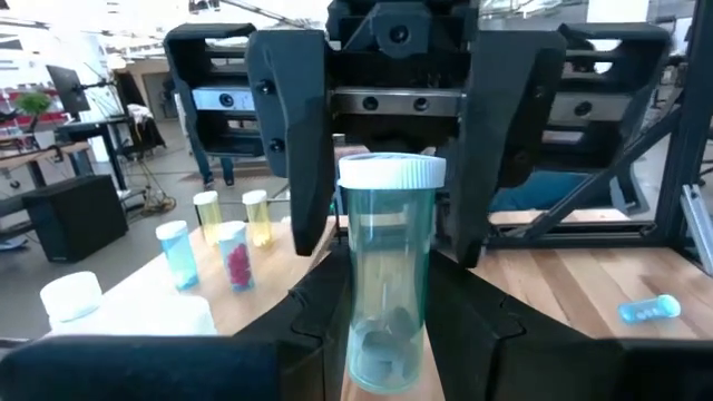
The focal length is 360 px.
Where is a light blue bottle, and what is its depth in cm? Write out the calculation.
Location: (662, 306)
Edges: (620, 313), (679, 304)
Apparent size = √((679 - 620)² + (313 - 304)²) = 60 px
Real size ≈ 6.9 cm
Distance = focal length · real size / apparent size = 360 · 6.9 / 60 = 41.4 cm
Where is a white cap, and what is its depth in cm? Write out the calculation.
Location: (370, 170)
Edges: (339, 170), (445, 170)
Apparent size = 445 - 339 = 106 px
Real size ≈ 2.6 cm
Distance = focal length · real size / apparent size = 360 · 2.6 / 106 = 8.8 cm
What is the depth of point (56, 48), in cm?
368.3
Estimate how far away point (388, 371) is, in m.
0.093
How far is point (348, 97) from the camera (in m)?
0.145
